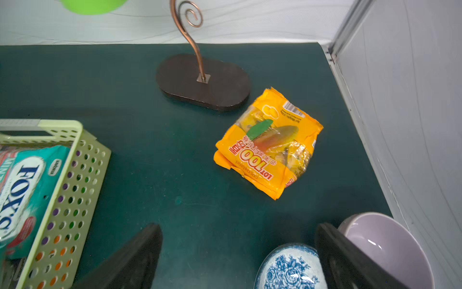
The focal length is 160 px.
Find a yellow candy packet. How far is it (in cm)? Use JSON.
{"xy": [265, 147], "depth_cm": 28.3}
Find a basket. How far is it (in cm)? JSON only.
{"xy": [52, 263], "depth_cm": 20.4}
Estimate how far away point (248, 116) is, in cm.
30.3
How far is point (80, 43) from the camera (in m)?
0.431
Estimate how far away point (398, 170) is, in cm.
36.1
